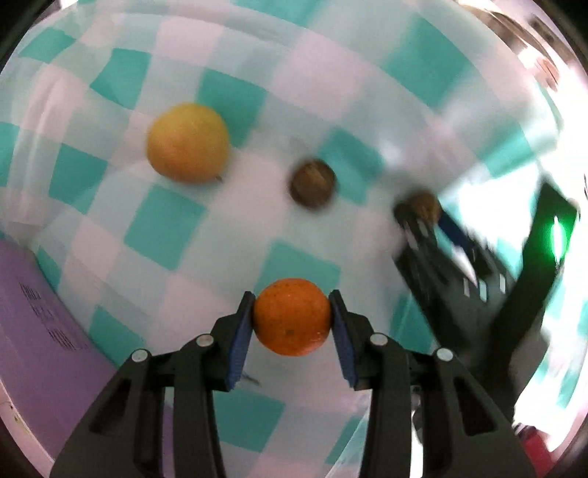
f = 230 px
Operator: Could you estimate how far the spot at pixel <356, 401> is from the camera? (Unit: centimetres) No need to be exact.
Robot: Looks like 15 centimetres.
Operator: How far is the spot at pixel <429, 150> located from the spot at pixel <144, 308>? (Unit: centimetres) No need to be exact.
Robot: Roughly 24 centimetres.
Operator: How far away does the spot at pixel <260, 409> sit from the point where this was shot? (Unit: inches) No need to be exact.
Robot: That's 5 inches.
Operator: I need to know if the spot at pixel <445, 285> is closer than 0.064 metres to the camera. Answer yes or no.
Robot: No
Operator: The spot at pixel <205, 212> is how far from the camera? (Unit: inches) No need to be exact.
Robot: Somewhere near 7 inches.
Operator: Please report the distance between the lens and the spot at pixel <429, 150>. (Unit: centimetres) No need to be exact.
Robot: I'd estimate 13 centimetres.
